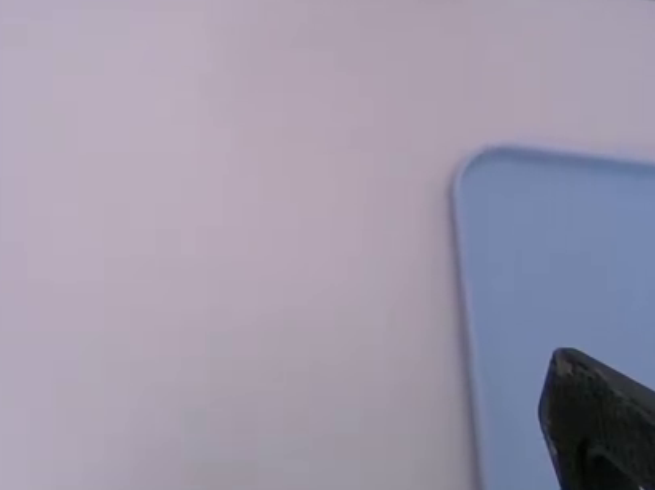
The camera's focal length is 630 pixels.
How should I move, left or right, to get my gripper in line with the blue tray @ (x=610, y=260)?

Right

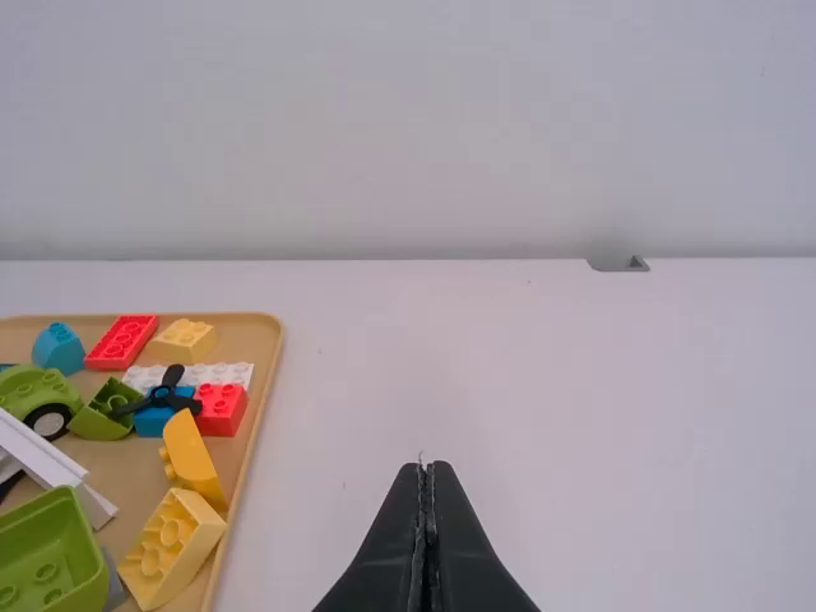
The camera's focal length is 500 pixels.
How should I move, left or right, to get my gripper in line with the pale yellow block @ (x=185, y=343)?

Left

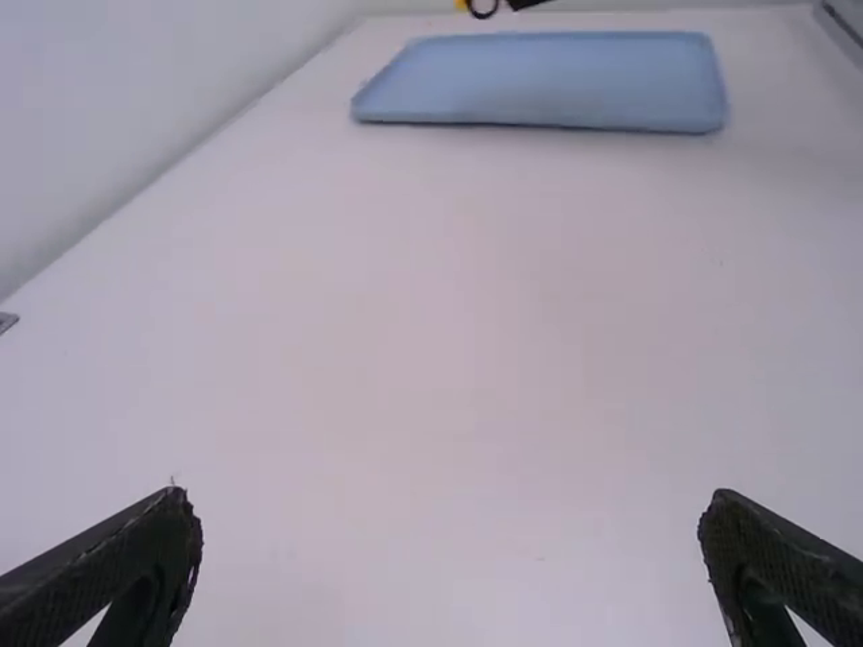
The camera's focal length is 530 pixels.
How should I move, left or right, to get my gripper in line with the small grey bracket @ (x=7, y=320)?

Left

